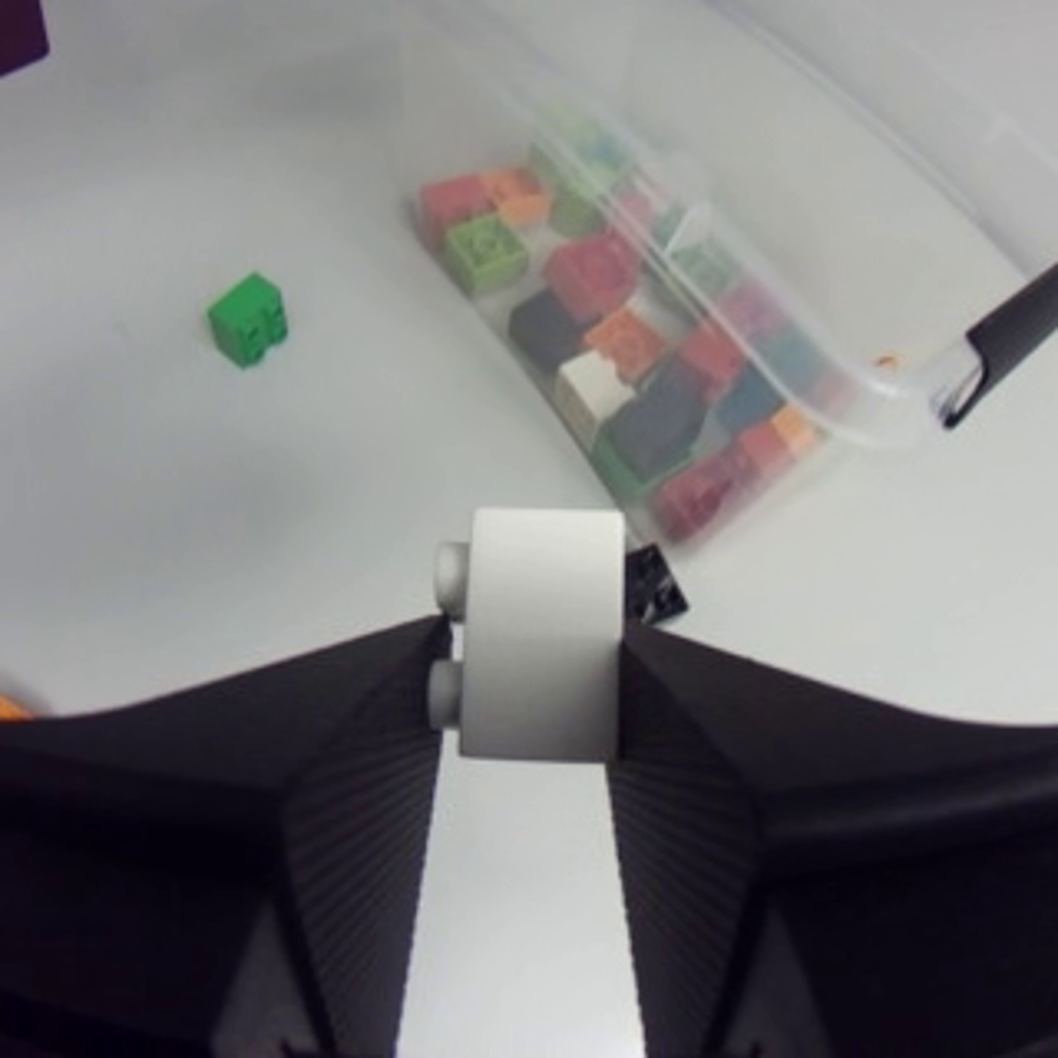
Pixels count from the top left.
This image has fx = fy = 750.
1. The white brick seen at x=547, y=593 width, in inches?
My estimate is 0.8in.
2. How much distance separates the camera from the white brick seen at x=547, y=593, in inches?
3.6in from the camera.
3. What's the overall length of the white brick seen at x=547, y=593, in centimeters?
It's about 3.2cm long.
